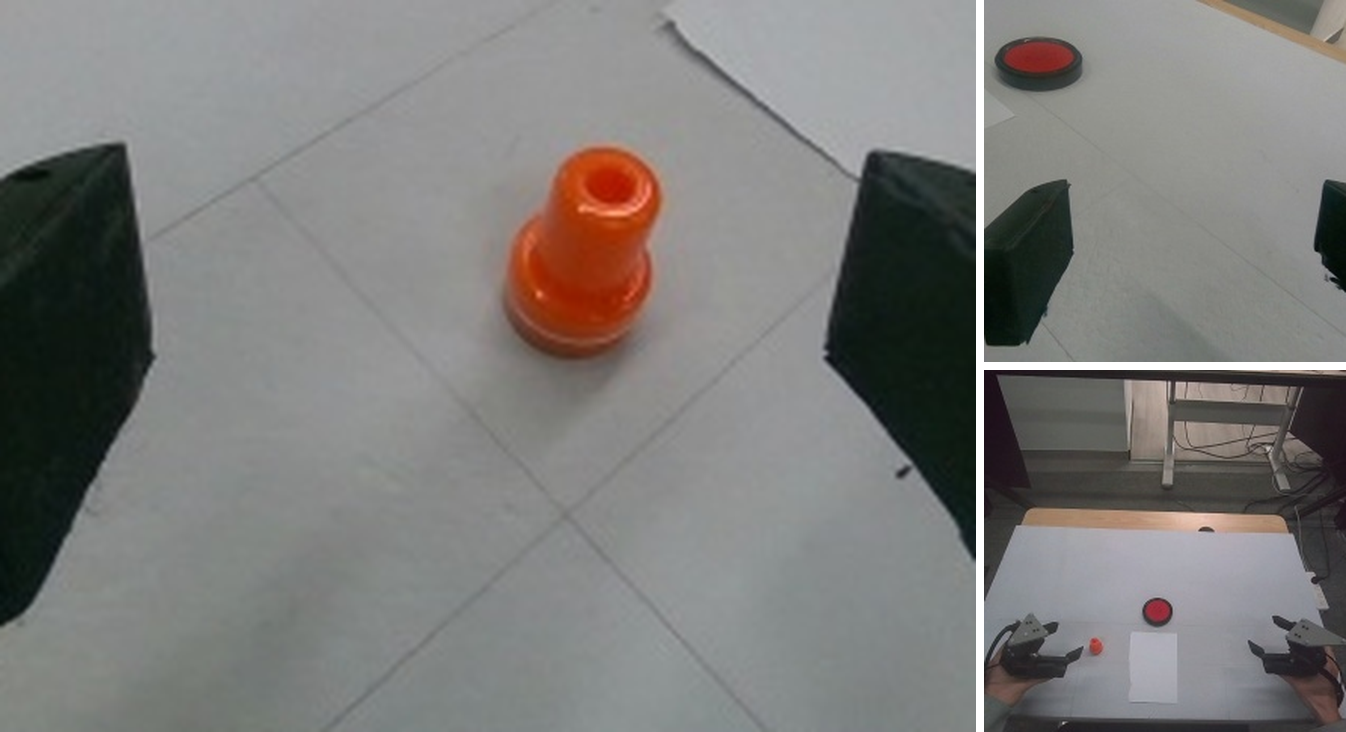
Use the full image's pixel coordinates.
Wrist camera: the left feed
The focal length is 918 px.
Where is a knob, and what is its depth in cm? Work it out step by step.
Location: (588, 251)
Endpoints: (515, 240), (649, 260)
Span in pixels = √((649 - 515)² + (260 - 240)²) = 135 px
True span ≈ 2.4 cm
Depth = focal length × true span / span in pixels = 918 × 2.4 / 135 = 16.3 cm
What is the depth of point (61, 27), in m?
0.201
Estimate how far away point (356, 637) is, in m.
0.138
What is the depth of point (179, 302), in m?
0.167
